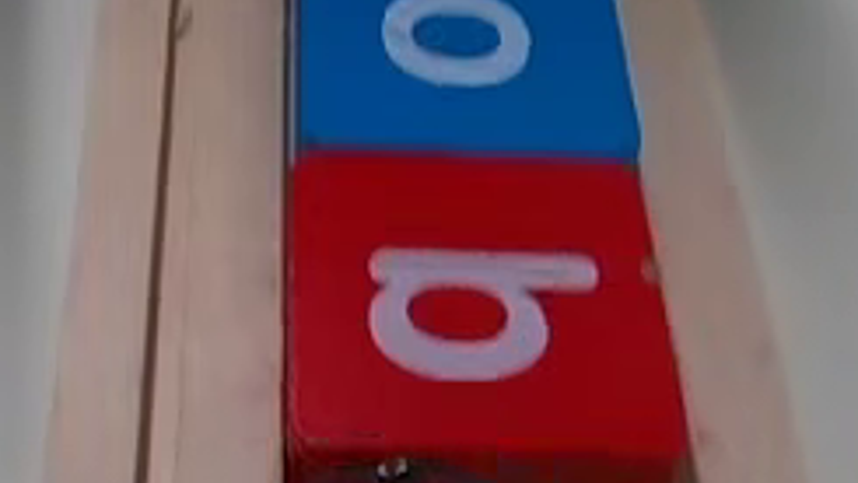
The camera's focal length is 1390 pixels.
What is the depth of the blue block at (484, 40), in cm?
13.4
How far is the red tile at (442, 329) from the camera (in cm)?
11.4
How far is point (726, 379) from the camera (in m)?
0.123
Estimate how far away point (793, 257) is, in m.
0.144
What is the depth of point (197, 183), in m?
0.131
